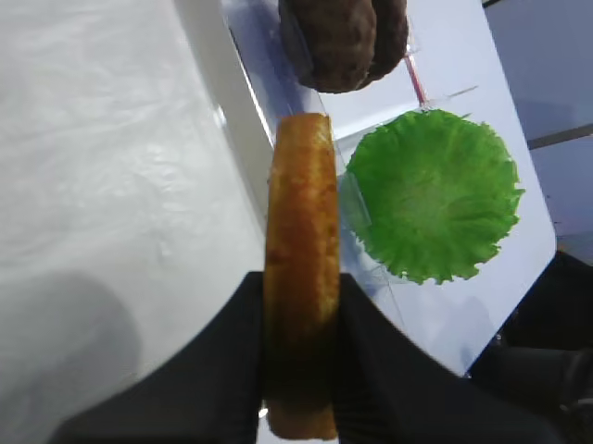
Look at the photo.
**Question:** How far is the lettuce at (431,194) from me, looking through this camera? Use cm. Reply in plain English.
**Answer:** From where the picture was taken, the lettuce at (431,194) is about 31.1 centimetres away.

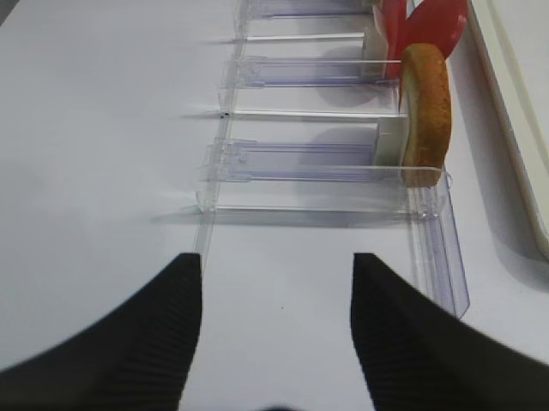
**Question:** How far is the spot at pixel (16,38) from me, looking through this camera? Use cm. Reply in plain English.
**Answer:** From where the picture was taken, the spot at pixel (16,38) is about 47.7 centimetres away.

